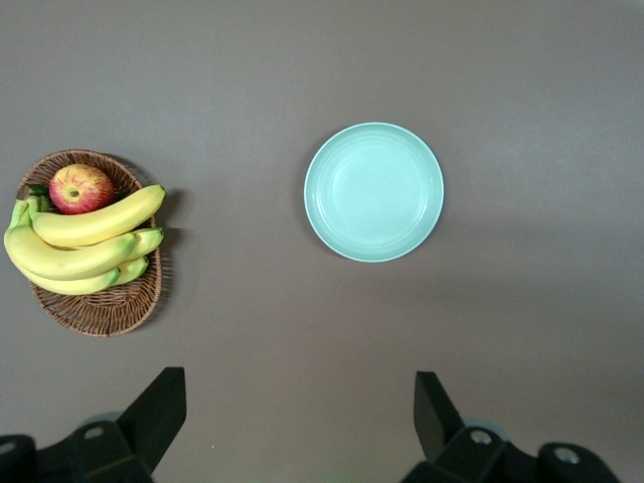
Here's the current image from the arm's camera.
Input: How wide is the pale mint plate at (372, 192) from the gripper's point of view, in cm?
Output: 20.0 cm
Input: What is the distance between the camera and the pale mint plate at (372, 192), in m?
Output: 0.576 m
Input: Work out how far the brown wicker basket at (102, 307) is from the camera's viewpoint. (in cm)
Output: 60.9 cm
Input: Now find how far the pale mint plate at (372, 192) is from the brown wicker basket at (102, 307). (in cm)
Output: 45.7 cm
